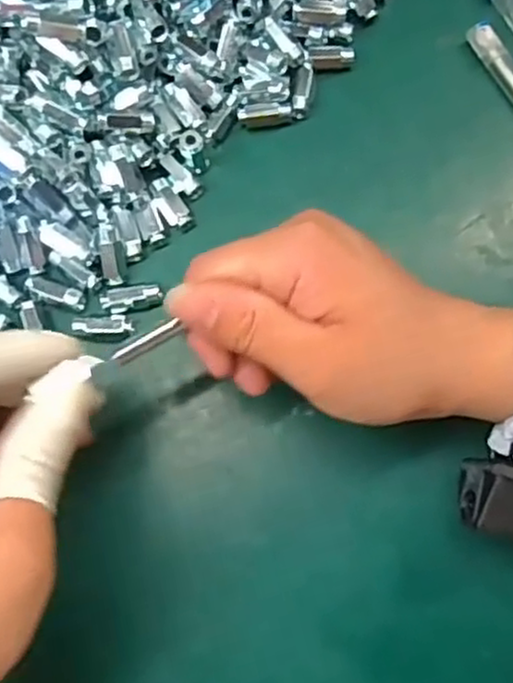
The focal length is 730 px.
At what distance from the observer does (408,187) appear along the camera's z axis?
36.1 cm

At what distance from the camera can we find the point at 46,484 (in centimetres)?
25.6

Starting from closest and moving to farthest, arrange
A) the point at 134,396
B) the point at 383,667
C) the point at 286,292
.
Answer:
the point at 286,292 → the point at 383,667 → the point at 134,396

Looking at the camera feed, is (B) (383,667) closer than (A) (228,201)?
Yes

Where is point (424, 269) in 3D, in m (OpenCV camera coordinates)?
(0.082, -0.035, 0.347)

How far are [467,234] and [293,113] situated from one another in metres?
0.11

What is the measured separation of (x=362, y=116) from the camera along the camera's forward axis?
370mm

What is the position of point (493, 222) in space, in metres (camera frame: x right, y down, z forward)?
(0.118, -0.060, 0.354)

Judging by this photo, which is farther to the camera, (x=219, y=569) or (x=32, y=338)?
(x=219, y=569)

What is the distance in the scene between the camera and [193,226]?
1.202 ft

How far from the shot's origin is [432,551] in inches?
12.68

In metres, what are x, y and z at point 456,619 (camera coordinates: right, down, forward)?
(0.085, 0.117, 0.319)

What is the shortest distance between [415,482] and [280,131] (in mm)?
186

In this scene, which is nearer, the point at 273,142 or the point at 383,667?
the point at 383,667

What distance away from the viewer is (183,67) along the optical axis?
0.35m

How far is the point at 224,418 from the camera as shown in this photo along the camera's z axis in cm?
34.4

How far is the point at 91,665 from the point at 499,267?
9.94 inches

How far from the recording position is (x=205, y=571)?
332mm

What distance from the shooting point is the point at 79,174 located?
1.135 feet

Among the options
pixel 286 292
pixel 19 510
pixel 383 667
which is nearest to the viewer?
pixel 19 510

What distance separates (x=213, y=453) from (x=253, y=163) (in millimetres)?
146

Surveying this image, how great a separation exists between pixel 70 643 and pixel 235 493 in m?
0.09

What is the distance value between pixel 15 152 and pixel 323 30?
168 millimetres
